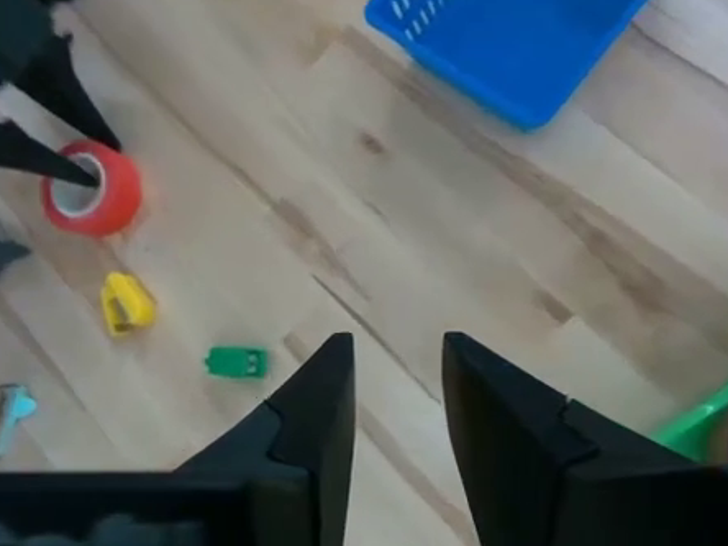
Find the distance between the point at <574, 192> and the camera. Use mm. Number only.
300
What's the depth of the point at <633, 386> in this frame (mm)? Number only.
283
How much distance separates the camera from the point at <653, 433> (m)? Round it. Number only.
0.28
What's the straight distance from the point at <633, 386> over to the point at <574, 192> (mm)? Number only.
110
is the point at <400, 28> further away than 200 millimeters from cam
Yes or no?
Yes.
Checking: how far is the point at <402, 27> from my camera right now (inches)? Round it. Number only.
12
